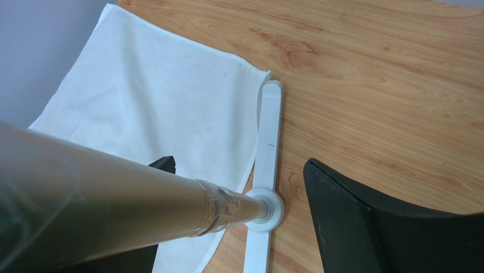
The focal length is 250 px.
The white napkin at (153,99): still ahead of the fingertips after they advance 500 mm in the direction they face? No
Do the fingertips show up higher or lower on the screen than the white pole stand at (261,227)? Higher
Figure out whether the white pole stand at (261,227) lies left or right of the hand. right
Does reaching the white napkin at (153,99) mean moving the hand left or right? left
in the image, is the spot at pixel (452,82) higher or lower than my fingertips Higher
